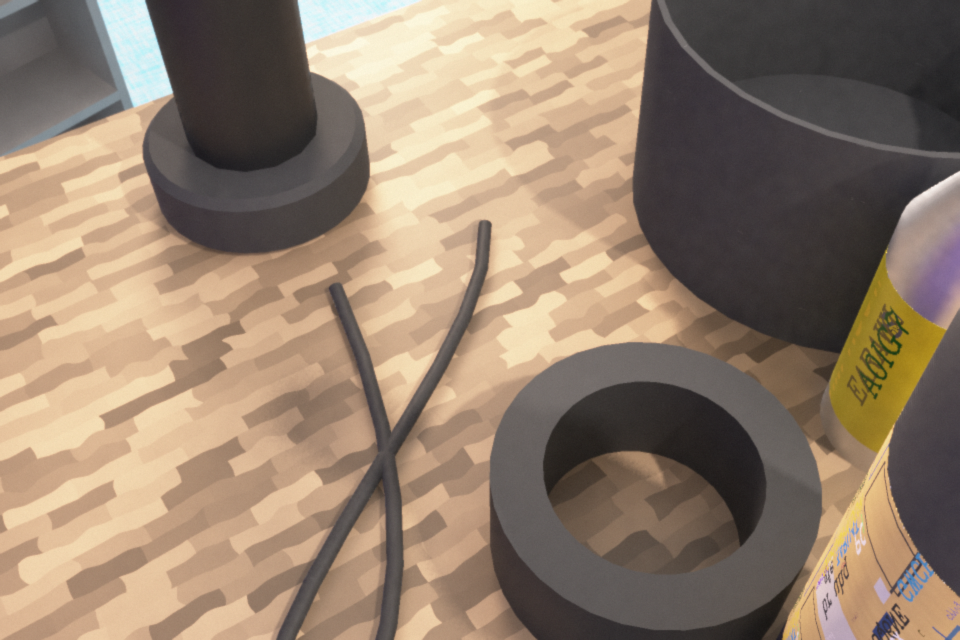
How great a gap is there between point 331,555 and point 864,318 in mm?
214

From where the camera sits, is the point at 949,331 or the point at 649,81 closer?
the point at 949,331

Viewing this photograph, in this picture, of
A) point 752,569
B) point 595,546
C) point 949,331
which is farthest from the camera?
point 595,546

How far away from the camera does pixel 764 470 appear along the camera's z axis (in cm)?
34.7

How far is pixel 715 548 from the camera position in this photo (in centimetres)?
38.2

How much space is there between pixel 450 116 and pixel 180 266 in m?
0.164

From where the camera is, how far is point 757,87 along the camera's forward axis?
54.9 centimetres

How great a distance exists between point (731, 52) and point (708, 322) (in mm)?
168

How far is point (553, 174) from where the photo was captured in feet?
1.682

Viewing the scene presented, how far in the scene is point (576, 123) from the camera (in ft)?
1.764

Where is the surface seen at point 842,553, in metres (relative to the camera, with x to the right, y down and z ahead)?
(0.093, 0.060, 0.259)

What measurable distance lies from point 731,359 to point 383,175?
19.7 cm

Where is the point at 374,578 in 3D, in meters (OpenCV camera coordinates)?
(-0.039, 0.096, 0.375)

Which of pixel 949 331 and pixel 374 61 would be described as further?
pixel 374 61

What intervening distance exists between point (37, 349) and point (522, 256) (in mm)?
221

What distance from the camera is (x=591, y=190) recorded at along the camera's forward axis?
0.505 metres

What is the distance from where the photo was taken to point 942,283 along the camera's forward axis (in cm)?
32.2

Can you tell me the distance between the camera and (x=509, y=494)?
0.343 meters

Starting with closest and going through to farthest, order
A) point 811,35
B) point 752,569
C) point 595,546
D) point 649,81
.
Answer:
point 752,569
point 595,546
point 649,81
point 811,35

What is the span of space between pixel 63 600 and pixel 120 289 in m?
0.151

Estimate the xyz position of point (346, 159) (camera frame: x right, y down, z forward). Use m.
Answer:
(-0.062, -0.075, 0.472)

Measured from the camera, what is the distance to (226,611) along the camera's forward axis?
0.368m

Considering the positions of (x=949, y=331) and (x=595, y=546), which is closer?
(x=949, y=331)
